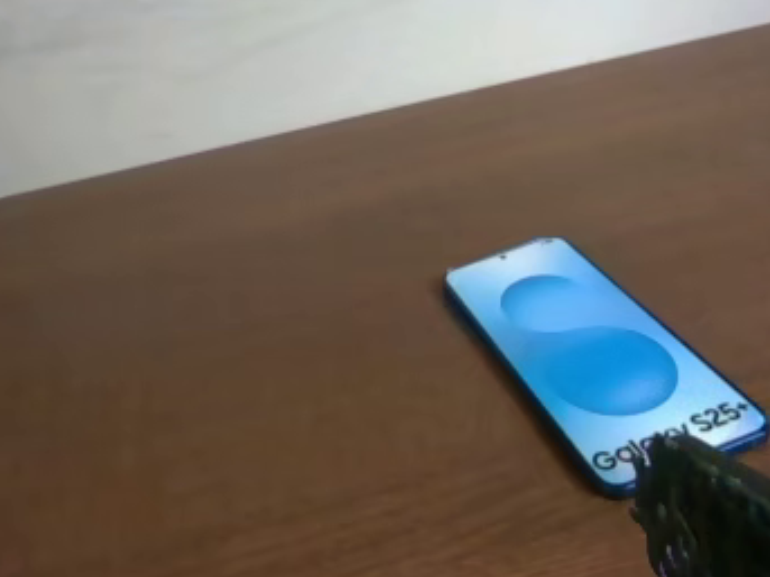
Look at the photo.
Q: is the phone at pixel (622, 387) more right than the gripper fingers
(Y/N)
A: Y
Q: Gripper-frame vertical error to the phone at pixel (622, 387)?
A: down by 13.2 cm
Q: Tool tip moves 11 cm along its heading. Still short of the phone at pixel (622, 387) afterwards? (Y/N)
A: Y
